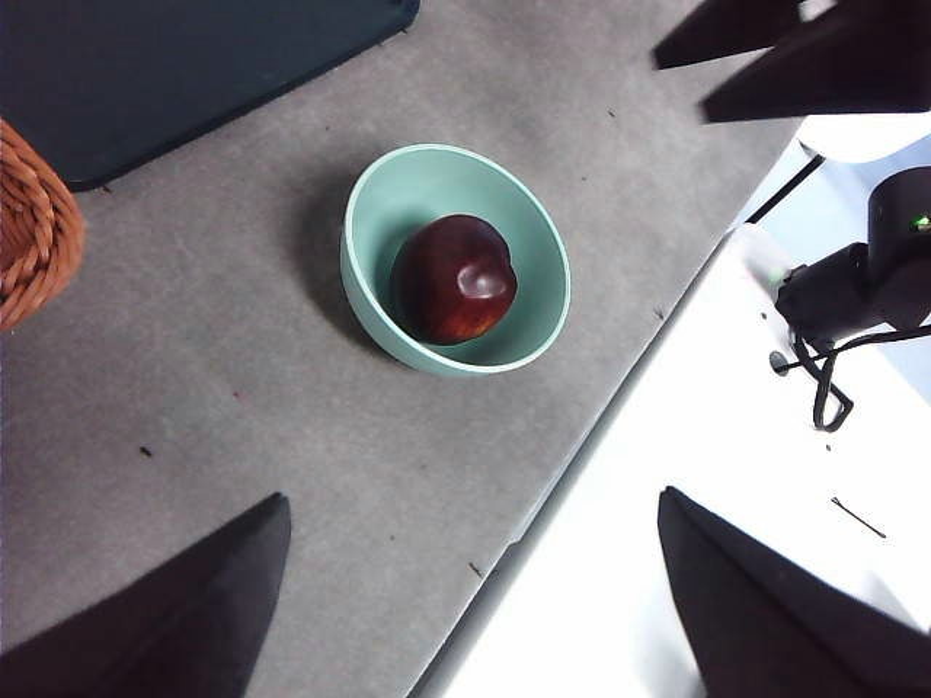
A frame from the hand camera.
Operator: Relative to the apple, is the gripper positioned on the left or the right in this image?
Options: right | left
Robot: right
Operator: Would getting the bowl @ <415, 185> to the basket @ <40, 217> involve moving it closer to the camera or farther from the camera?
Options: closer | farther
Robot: closer
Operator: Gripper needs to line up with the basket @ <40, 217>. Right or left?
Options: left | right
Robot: left
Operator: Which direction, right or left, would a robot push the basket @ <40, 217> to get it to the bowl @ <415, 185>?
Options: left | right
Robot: right
